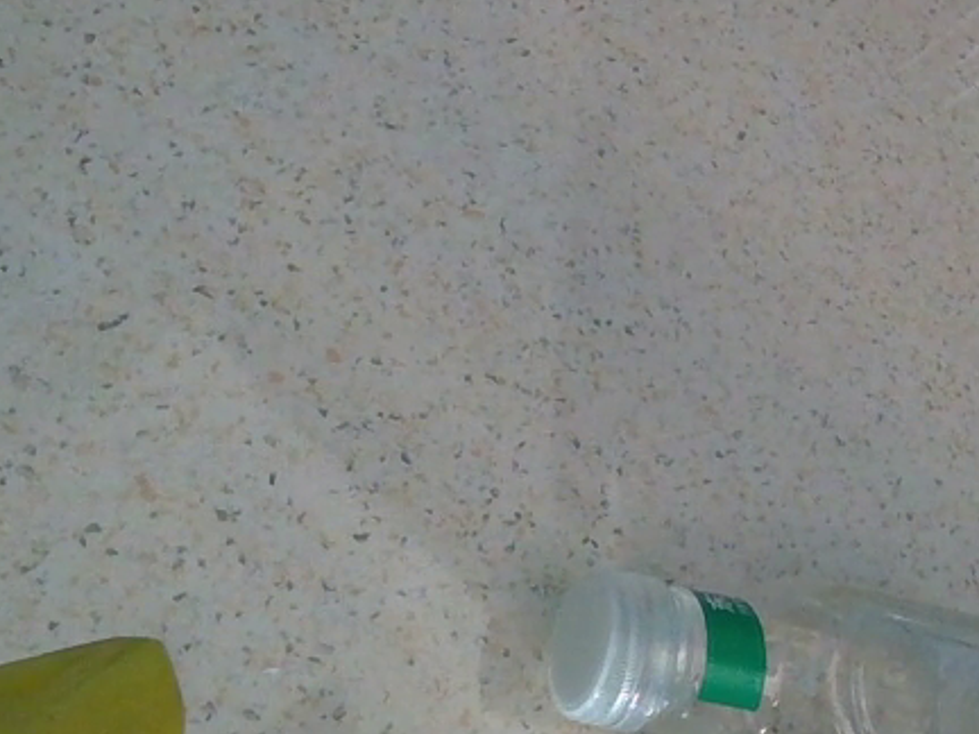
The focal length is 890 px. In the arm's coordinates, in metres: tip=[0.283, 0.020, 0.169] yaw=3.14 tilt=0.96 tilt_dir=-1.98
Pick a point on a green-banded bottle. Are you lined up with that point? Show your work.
Green-banded bottle: pixel (780, 662)
Spot straight below the gripper: (306, 699)
Gap right in the image ~ 0.113 m
Gap up in the image ~ 0.010 m
Image right, in the arm's axes = (cos(yaw), sin(yaw)) = (cos(3.14), sin(3.14)) = (-1.000, 0.002)
Image up, in the arm's axes = (-sin(yaw), cos(yaw)) = (-0.002, -1.000)
Move = gap right * image right + gap up * image up = 0.113 * (-1.000, 0.002) + 0.010 * (-0.002, -1.000) = (-0.113, -0.010) m
New position = tip + move = (0.283, 0.020) + (-0.113, -0.010) = (0.170, 0.010) m
Length of the move = sqrt((-0.113)**2 + (-0.010)**2) = 0.113 m
Lined up (within 0.02 m)? 0.113 >= 0.02, so no
